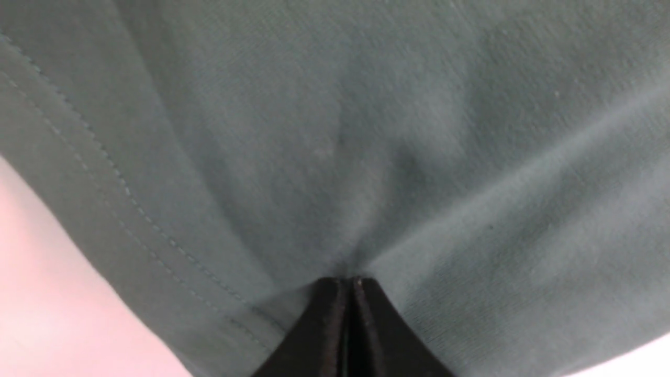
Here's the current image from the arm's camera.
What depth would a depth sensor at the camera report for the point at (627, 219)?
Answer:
4.2 in
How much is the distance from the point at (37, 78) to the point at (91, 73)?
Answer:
0.4 in
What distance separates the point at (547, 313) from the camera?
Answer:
4.5 in
